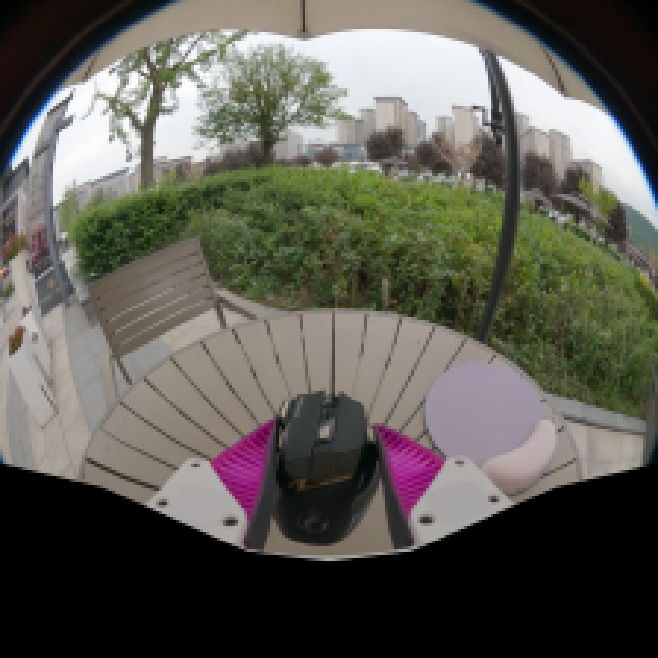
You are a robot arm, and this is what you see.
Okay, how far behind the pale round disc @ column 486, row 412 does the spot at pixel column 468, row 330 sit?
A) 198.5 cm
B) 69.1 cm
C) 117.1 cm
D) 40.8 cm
C
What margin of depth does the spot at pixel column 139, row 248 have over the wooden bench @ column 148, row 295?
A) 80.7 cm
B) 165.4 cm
B
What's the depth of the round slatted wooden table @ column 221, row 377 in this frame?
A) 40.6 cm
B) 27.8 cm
A
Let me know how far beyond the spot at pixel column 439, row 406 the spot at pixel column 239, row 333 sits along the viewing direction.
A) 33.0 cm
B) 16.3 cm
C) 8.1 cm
B
